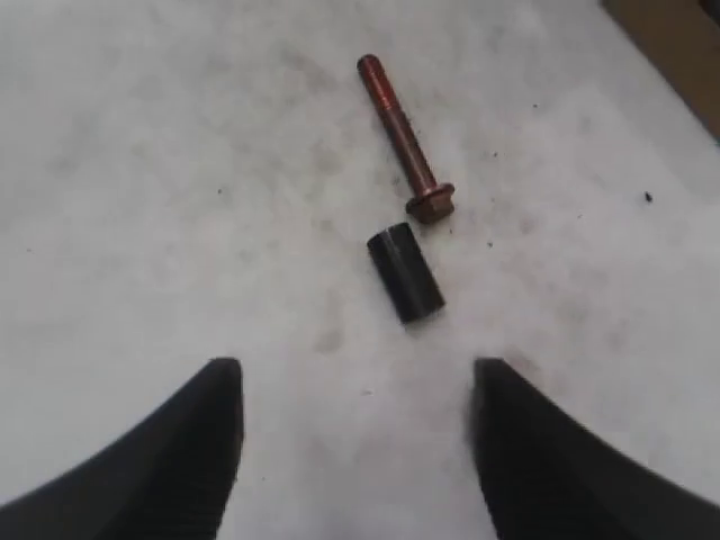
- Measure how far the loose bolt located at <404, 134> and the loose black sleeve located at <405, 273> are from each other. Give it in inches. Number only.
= 2.4
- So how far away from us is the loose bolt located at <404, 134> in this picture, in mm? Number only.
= 230
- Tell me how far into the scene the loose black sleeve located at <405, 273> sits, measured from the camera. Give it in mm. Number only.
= 212
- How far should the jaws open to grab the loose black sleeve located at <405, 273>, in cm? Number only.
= 1.9
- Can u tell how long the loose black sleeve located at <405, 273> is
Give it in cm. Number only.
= 3.8
